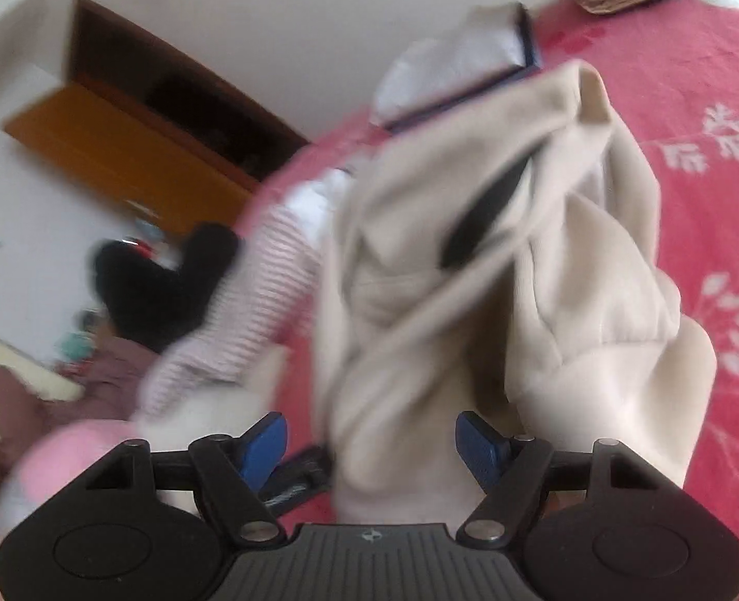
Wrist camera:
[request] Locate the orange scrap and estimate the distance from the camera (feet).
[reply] I can't tell, because I don't see any orange scrap.
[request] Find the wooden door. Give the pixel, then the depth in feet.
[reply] 132,126, 6 feet
